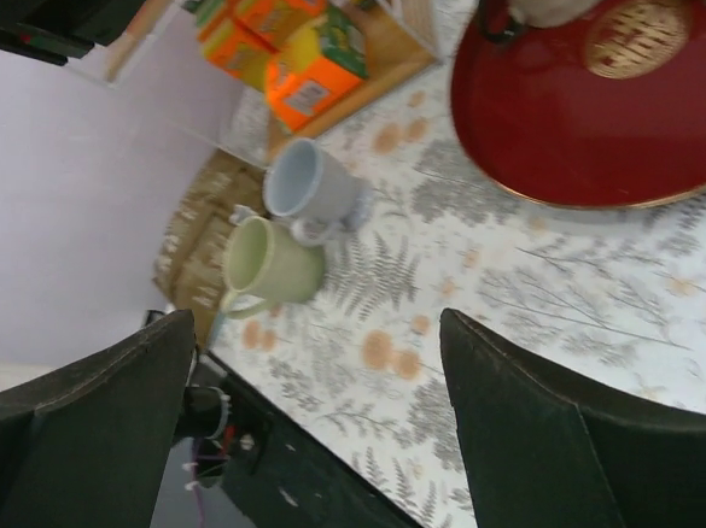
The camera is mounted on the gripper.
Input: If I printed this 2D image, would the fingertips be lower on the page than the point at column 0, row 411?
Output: no
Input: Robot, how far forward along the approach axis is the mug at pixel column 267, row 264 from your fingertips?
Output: 23.2 centimeters
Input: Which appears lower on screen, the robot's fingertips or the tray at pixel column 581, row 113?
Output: the robot's fingertips
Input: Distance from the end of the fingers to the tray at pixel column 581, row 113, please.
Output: 34.3 centimeters
